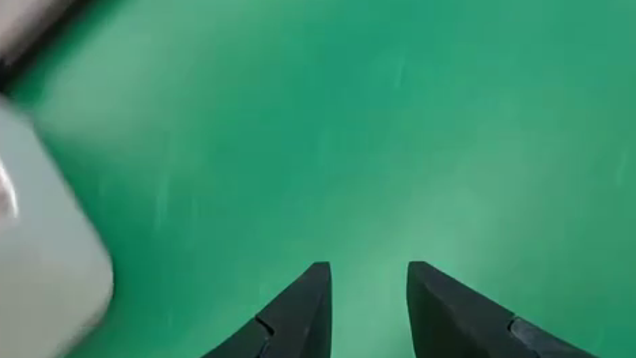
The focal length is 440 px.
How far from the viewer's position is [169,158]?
273 millimetres

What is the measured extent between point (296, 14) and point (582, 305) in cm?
22.7

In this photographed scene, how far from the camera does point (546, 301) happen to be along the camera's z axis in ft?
0.588

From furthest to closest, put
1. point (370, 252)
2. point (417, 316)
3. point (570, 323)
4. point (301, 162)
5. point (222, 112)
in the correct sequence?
point (222, 112)
point (301, 162)
point (370, 252)
point (570, 323)
point (417, 316)

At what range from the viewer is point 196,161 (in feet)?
0.873

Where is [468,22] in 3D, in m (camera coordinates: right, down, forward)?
(0.082, -0.085, 0.244)

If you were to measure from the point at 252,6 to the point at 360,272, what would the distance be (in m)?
0.195

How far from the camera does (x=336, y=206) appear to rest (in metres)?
0.226

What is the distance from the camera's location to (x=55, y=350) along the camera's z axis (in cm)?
23.3

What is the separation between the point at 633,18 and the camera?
0.215m

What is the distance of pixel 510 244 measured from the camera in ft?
0.632

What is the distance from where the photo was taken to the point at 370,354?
0.633 ft

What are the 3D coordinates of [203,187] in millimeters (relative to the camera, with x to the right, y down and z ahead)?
(-66, 5, 257)

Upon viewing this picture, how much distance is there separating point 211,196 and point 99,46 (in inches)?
6.64

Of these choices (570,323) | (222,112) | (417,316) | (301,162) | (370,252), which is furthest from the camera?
(222,112)

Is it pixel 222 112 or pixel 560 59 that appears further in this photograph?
pixel 222 112

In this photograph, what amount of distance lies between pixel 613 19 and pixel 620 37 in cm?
1.1

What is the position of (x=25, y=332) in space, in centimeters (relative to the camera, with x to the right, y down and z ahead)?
(-14.1, 7.4, 20.9)

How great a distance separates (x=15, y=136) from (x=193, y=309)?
0.161m

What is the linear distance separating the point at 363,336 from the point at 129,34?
0.272 metres

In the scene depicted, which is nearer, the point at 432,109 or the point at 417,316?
the point at 417,316

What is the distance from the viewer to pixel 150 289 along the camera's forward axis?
24.2 cm

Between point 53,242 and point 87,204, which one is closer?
point 53,242
